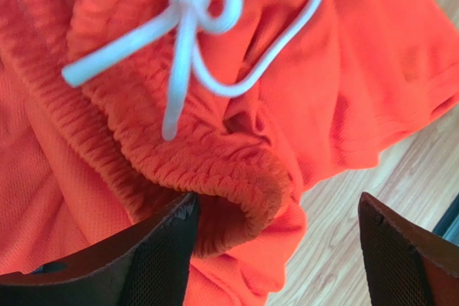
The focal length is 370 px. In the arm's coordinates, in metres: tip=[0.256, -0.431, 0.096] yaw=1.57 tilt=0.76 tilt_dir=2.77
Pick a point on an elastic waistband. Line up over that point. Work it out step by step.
Elastic waistband: at (193, 162)
Going straight down, the gripper lands at: (277, 196)
Offset right in the image ~ -0.032 m
Offset up in the image ~ 0.014 m
Image right, in the arm's axes = (cos(yaw), sin(yaw)) = (cos(1.57), sin(1.57)) = (0.001, 1.000)
Image up, in the arm's axes = (-sin(yaw), cos(yaw)) = (-1.000, 0.001)
Move = offset right * image right + offset up * image up = -0.032 * (0.001, 1.000) + 0.014 * (-1.000, 0.001) = (-0.014, -0.032) m
New position = tip + move = (0.256, -0.431) + (-0.014, -0.032) = (0.242, -0.463) m
Length of the move = sqrt((-0.014)**2 + (-0.032)**2) = 0.035 m
Lined up before the move (within 0.02 m)? 0.035 >= 0.02, so no
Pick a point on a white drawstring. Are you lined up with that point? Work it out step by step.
White drawstring: at (185, 30)
Going straight down, the gripper lands at: (277, 196)
Offset right in the image ~ -0.035 m
Offset up in the image ~ 0.062 m
Image right, in the arm's axes = (cos(yaw), sin(yaw)) = (cos(1.57), sin(1.57)) = (0.001, 1.000)
Image up, in the arm's axes = (-sin(yaw), cos(yaw)) = (-1.000, 0.001)
Move = offset right * image right + offset up * image up = -0.035 * (0.001, 1.000) + 0.062 * (-1.000, 0.001) = (-0.062, -0.035) m
New position = tip + move = (0.256, -0.431) + (-0.062, -0.035) = (0.194, -0.466) m
Length of the move = sqrt((-0.062)**2 + (-0.035)**2) = 0.071 m
Lined up (within 0.02 m)? 0.071 >= 0.02, so no
